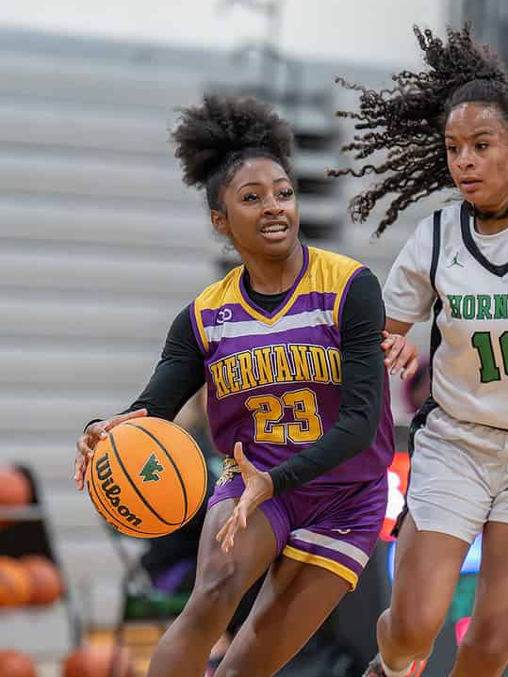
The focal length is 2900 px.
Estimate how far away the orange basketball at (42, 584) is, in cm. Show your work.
Endpoints: (36, 557), (47, 606)
True span ≈ 31.0 cm
Apparent span = √((47 - 36)² + (606 - 557)²) = 50 px
Depth = focal length × true span / apparent span = 2900 × 31.0 / 50 = 1798.0 cm
